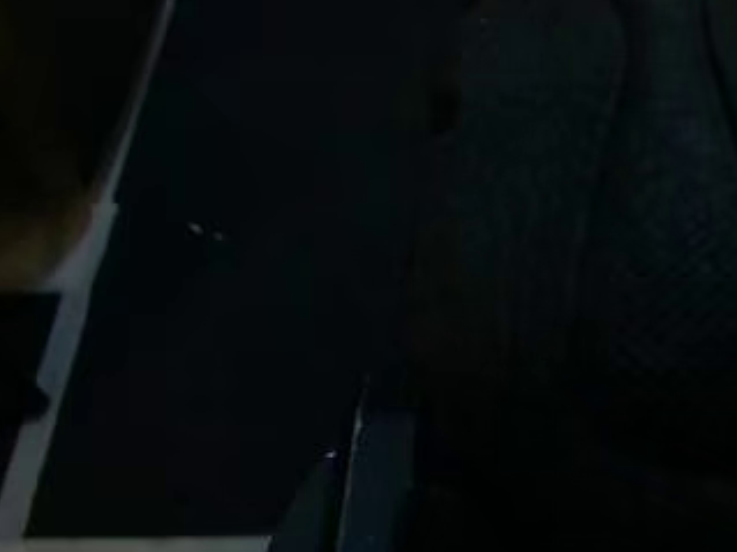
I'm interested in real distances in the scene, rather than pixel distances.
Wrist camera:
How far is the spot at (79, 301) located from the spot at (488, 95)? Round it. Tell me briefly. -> Somewhere around 37 inches.
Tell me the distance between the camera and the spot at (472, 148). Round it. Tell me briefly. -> 3 inches.
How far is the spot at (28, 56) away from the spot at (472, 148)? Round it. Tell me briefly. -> Best guess: 35 inches.
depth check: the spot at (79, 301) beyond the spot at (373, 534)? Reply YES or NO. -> YES
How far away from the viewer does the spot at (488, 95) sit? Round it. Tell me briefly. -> The spot at (488, 95) sits about 3 inches away.
